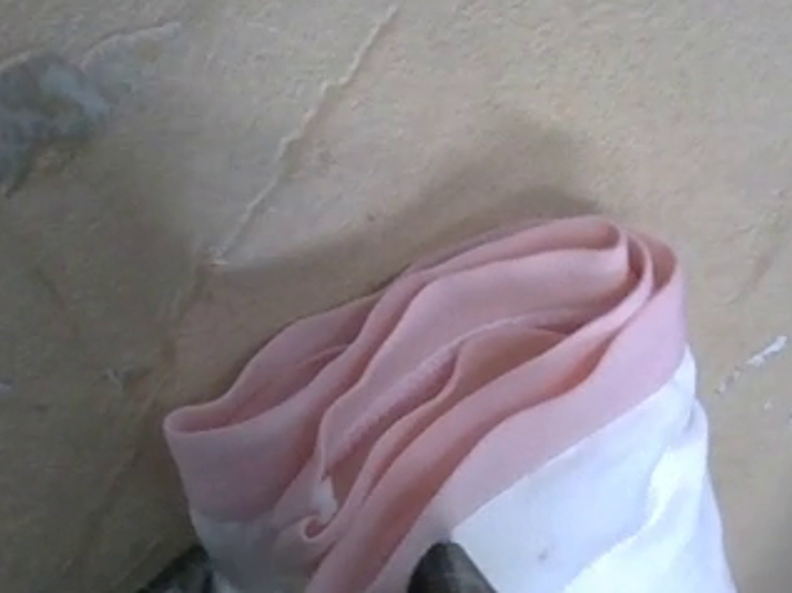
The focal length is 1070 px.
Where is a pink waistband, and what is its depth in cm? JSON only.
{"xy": [432, 387], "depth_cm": 13.8}
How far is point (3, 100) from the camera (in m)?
0.109
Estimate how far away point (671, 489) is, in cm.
15.7
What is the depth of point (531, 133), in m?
0.143
